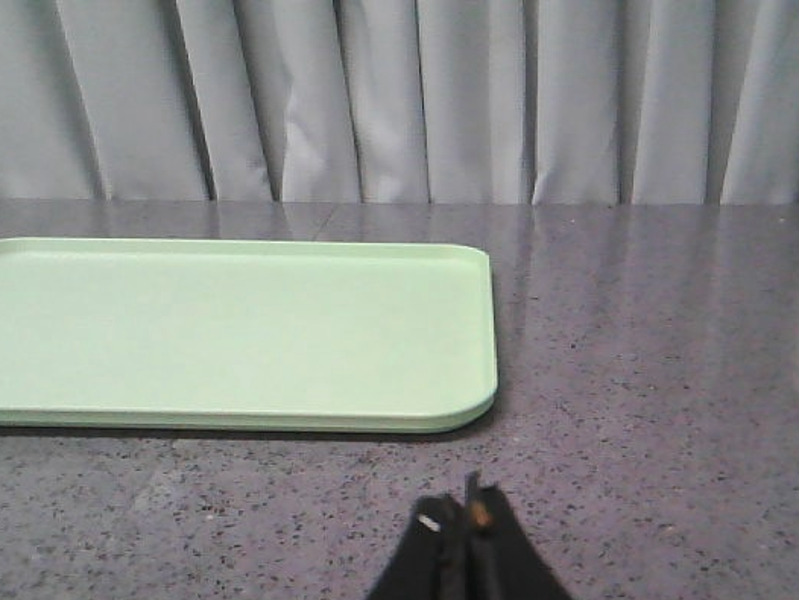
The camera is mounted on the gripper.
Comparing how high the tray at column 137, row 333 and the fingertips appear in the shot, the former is higher.
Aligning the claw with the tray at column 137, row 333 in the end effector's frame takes 18.1 cm to the left and 7.1 cm down.
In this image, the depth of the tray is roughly 42.5 cm.
